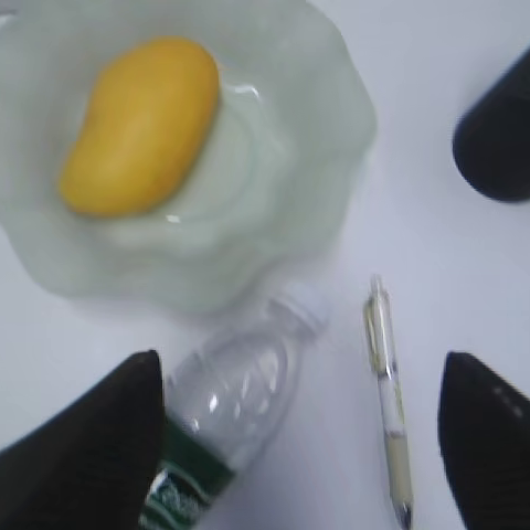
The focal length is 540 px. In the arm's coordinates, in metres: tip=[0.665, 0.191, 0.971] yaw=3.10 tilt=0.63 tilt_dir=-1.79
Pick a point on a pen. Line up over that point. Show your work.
Pen: at (378, 311)
Spot straight below the gripper: (252, 394)
Error right in the image ≈ 0.074 m
Error up in the image ≈ 0.047 m
Image right, in the arm's axes = (cos(yaw), sin(yaw)) = (cos(3.10), sin(3.10)) = (-0.999, 0.042)
Image up, in the arm's axes = (-sin(yaw), cos(yaw)) = (-0.042, -0.999)
Move = error right × image right + error up × image up = 0.074 × (-0.999, 0.042) + 0.047 × (-0.042, -0.999) = (-0.076, -0.044) m
New position = tip + move = (0.665, 0.191) + (-0.076, -0.044) = (0.589, 0.147) m
Length of the move = √((-0.076)² + (-0.044)²) = 0.088 m
Lined up to begin with (within 0.02 m)? 0.088 ≥ 0.02, so no
